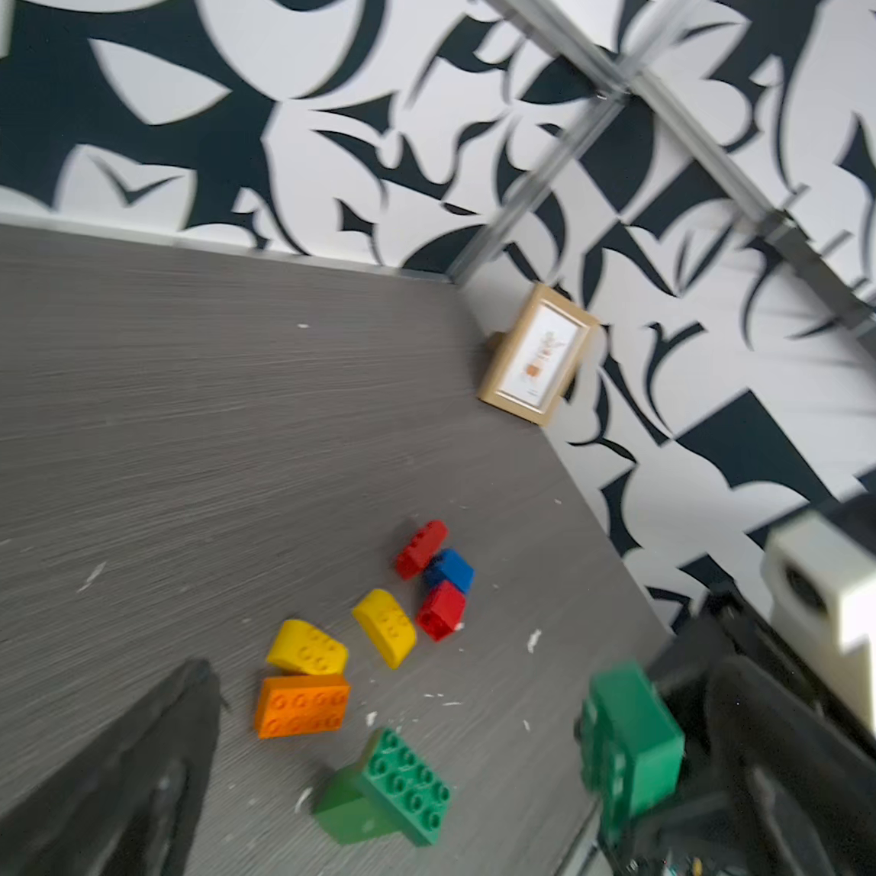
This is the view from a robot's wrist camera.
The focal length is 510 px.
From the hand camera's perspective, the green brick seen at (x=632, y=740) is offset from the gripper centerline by 0.087 metres down.
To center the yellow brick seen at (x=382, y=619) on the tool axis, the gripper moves 0.066 metres to the left and 0.291 metres down.
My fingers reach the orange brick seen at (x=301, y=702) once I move 0.114 metres to the left, 0.270 metres down and 0.182 metres forward.
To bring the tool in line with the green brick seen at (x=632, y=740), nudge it right.
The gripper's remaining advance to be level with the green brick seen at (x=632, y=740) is 0.044 metres.
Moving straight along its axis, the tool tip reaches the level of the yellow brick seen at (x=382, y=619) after 0.272 metres.
